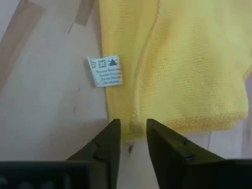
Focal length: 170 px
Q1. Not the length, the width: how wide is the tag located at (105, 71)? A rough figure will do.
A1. 21 mm.

